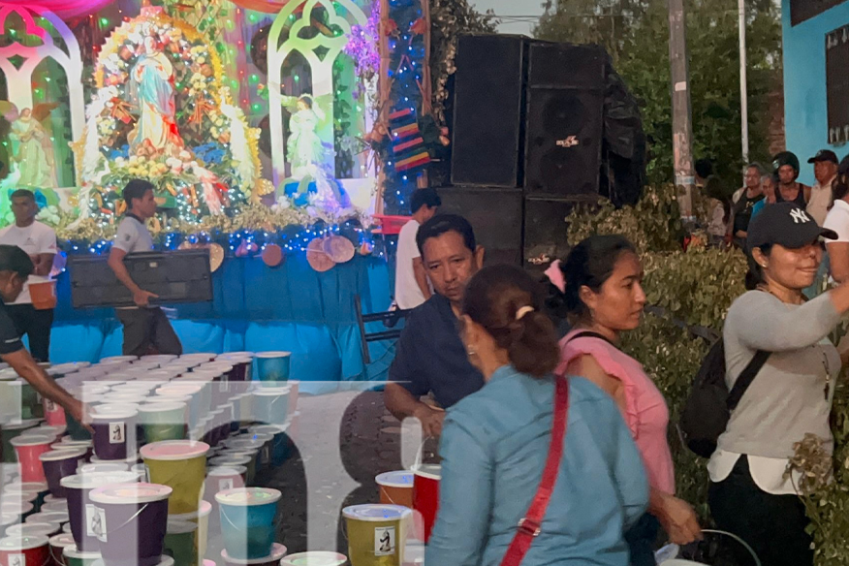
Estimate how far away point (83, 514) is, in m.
4.445
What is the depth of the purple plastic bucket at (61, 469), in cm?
575.4
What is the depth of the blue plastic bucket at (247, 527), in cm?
460.2
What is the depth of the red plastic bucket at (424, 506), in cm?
476.2
